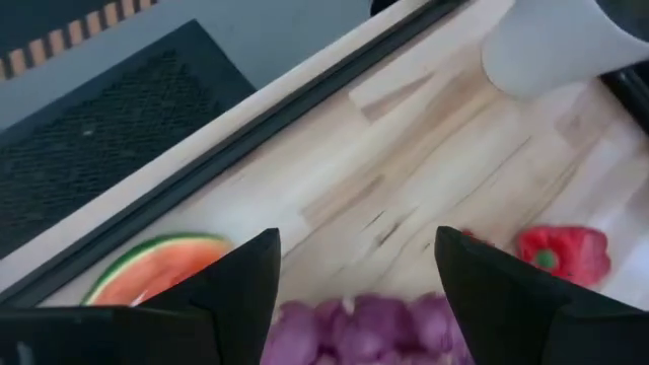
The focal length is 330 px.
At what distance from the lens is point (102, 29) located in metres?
1.085

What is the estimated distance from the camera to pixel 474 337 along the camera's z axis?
83mm

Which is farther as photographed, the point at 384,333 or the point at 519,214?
the point at 519,214

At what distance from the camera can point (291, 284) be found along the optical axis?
30.2 centimetres

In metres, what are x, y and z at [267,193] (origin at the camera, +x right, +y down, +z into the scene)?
(-0.057, 0.007, 0.312)

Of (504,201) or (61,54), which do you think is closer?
(504,201)

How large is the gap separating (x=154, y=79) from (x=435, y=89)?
480mm

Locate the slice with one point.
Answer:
[152,269]

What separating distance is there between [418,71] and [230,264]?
0.350 m

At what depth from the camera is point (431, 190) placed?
348 millimetres

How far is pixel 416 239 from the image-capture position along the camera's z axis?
33.5 centimetres

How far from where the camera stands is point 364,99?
1.145 ft

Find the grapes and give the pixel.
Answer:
(354, 324)

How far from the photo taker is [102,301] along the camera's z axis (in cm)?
23.4

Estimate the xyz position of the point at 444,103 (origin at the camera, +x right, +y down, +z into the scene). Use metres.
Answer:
(0.132, -0.092, 0.369)

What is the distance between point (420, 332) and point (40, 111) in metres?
0.650

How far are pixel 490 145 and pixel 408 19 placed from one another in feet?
0.552

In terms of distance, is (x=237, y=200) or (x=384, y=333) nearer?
(x=384, y=333)

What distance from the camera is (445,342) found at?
0.250m
